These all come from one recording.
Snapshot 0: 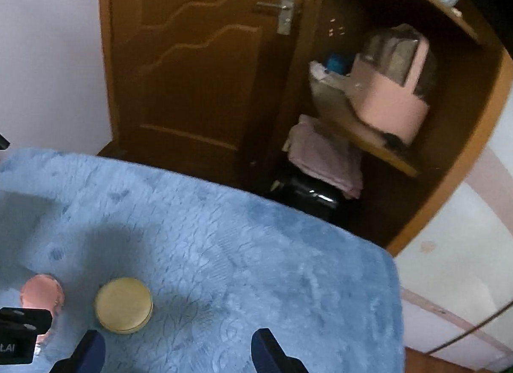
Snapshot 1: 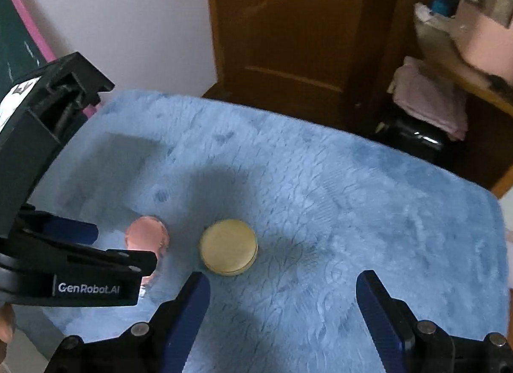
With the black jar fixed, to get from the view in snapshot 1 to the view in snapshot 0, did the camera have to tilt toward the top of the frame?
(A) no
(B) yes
B
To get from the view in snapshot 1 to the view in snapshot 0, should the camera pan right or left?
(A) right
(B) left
A
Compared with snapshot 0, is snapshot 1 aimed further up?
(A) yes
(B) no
B
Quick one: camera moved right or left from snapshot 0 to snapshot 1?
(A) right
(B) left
B
